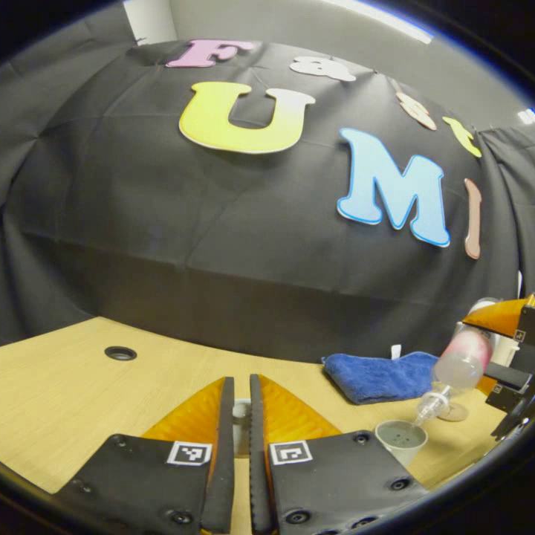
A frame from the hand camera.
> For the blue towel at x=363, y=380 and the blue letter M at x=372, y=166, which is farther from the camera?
the blue letter M
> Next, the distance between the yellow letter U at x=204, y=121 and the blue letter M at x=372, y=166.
44.9 cm
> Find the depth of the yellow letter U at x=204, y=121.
47.1 cm
